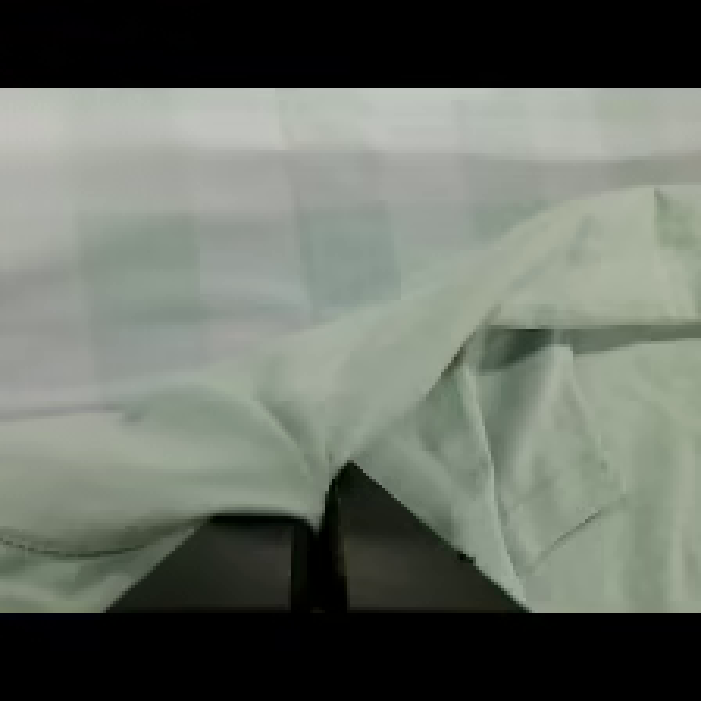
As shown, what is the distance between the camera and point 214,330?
261 mm

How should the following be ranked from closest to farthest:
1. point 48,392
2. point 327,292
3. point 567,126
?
point 48,392, point 327,292, point 567,126

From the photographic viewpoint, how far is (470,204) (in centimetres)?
31.1

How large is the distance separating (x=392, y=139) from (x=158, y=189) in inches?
3.90

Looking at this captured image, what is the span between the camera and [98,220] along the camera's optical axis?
0.829ft

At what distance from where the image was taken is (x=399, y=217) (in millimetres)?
297

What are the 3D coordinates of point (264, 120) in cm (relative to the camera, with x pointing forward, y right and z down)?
(28.3, -2.3, -9.1)

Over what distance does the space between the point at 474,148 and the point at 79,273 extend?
17.1 centimetres

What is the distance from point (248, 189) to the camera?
275 mm

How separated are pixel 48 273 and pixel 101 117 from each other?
0.060 meters

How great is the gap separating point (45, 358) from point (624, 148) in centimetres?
27.1

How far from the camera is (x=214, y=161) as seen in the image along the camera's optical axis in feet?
0.894

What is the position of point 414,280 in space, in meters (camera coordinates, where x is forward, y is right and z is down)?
(0.292, 0.034, -0.032)

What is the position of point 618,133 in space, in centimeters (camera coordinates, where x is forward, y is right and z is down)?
(34.9, 13.5, -10.7)

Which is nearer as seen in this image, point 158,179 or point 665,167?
point 158,179

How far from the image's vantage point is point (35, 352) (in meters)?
0.238

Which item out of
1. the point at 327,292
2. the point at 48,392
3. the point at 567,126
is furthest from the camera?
the point at 567,126

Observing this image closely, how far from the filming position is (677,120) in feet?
1.199

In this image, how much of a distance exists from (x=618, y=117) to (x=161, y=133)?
21.5 cm

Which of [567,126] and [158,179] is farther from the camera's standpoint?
[567,126]

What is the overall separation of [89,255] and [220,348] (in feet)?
0.175

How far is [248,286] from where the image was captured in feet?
0.880

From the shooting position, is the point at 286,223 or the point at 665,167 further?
the point at 665,167
